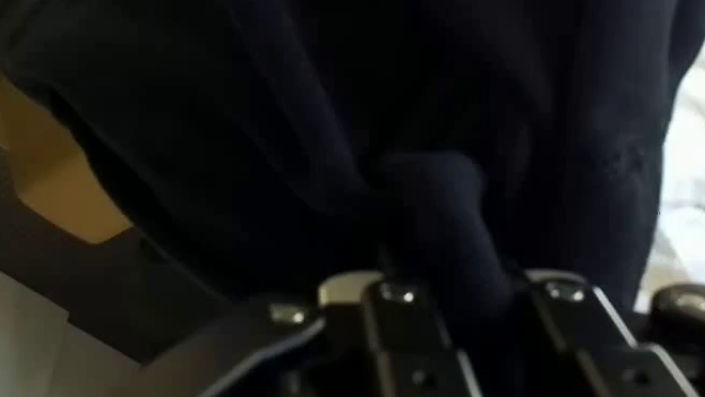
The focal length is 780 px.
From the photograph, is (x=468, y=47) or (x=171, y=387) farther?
(x=468, y=47)

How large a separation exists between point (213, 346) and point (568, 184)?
0.229ft

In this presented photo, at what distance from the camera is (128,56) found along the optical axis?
5.88 inches

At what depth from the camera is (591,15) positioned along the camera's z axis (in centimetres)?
13.5

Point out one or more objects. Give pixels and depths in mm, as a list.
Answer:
- jersey (338, 40): 146 mm

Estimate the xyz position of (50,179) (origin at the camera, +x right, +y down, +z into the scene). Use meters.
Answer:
(-0.351, -0.022, 0.886)

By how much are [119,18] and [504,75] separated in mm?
73

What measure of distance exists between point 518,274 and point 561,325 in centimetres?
2.3

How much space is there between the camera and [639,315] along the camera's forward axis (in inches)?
5.06

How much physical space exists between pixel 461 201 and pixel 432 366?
3.9 cm

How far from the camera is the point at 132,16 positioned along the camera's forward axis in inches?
5.83

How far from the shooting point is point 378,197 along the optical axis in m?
0.144

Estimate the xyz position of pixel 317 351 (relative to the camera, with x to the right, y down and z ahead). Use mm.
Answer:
(-6, 23, 118)

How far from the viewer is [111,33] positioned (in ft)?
0.488

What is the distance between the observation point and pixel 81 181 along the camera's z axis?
0.888 metres

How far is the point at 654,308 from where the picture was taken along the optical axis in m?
0.126
